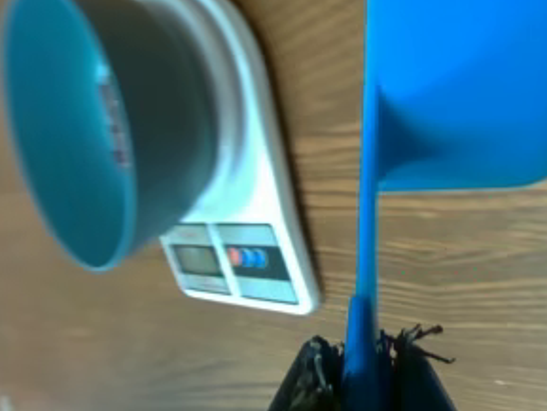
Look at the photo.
excess range of pixel column 69, row 163 relative to pixel column 519, row 305 ... 168 millimeters
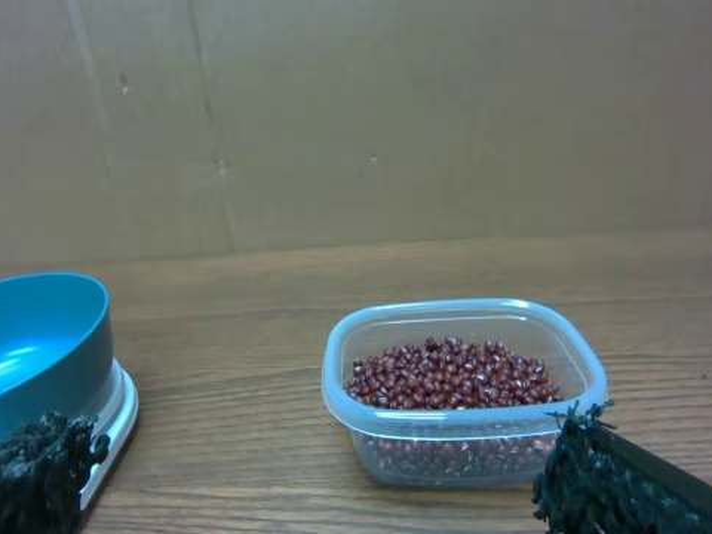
excess range of pixel column 686, row 61 relative to pixel column 488, row 404 ... 256 millimeters
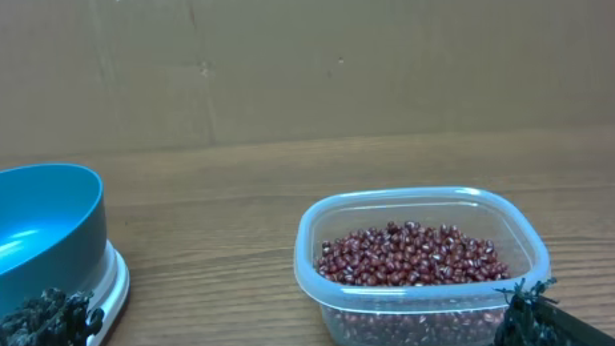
excess range of pixel column 393, row 31 relative to pixel column 310, row 322 ... 234 millimeters
